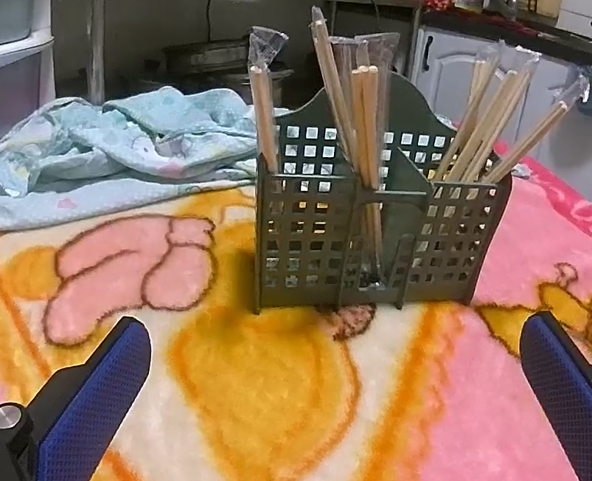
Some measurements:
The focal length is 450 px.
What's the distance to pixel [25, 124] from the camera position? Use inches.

Its depth is about 21.6 in.

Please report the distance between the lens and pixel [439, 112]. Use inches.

Pixel [439, 112] sits about 59.9 in away.

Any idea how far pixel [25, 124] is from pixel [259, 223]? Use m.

Around 0.471 m, point to point.

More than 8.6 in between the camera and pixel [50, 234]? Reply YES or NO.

YES.

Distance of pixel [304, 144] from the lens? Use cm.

33.7 cm or so.

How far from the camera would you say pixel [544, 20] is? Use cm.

154.8 cm from the camera.

